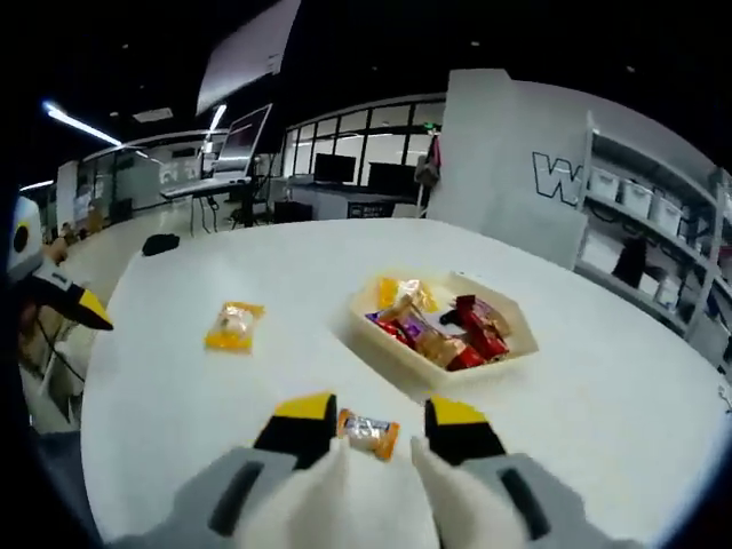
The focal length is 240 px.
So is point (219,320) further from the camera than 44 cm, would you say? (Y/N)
N
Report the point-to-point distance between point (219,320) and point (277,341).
roughly 6.5 cm
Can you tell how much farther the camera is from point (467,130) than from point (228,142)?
roughly 138.1 cm
